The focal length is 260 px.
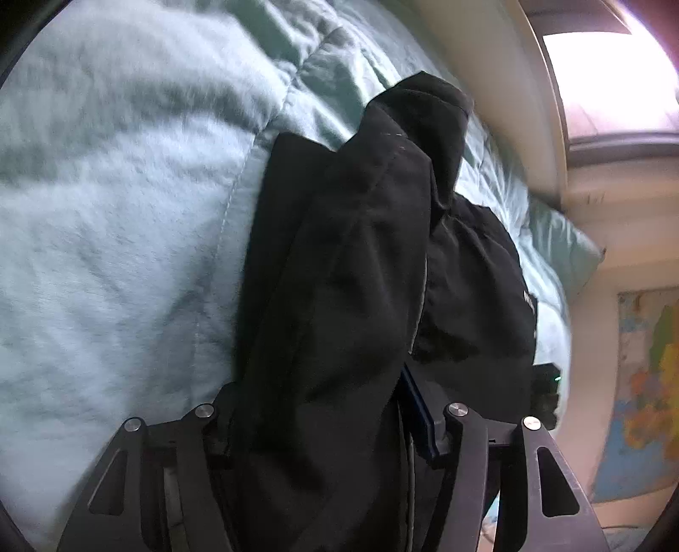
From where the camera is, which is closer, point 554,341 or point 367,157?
point 367,157

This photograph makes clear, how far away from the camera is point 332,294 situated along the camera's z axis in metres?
0.078

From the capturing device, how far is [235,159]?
100 millimetres

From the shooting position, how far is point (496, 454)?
6.3cm

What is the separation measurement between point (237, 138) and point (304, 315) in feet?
0.288

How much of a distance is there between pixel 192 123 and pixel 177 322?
3.23 inches

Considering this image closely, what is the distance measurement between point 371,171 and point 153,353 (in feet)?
0.346

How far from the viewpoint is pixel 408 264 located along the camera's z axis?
0.310ft

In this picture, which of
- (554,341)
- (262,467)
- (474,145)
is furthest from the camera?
(554,341)

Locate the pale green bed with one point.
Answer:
[110, 204]

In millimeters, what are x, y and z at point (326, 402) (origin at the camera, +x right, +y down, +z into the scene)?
(-3, 34, 74)

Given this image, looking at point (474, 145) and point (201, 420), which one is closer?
point (201, 420)

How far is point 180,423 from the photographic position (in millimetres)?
65

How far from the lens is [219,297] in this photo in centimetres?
10.0

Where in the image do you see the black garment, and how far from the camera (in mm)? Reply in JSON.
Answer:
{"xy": [352, 272], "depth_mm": 80}

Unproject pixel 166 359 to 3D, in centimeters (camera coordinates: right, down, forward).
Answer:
(-6.5, 2.7, 8.3)

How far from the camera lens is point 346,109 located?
140 mm

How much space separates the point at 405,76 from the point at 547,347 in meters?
0.677

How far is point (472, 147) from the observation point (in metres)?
0.320
